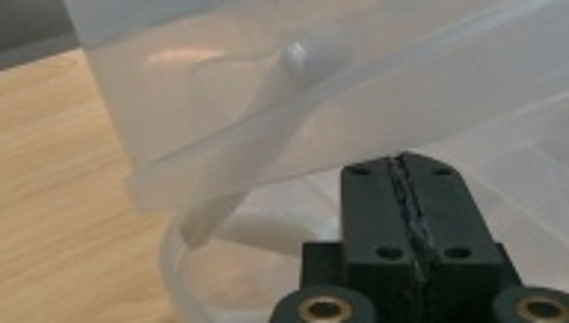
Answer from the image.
Give the depth of pixel (19, 226) relative to the camera.
[1] 0.037 m [2] 0.359 m [3] 0.168 m [4] 0.079 m
2

Can you see whether pixel (386, 197) or pixel (327, 312) is farther from the camera?
[1] pixel (327, 312) [2] pixel (386, 197)
2

Give me the range from the camera to pixel (354, 220).
[1] 0.042 m [2] 0.092 m
2

Figure out the depth difference between pixel (48, 78) and the closer pixel (490, 271)
[1] 0.388 m [2] 0.818 m [3] 1.722 m
1

Please compute the straight-line distance between pixel (386, 197) and pixel (19, 226).
[1] 0.305 m [2] 0.150 m [3] 0.620 m
1

Estimate the camera's range to pixel (440, 226).
[1] 0.340 m [2] 0.089 m [3] 0.174 m
2

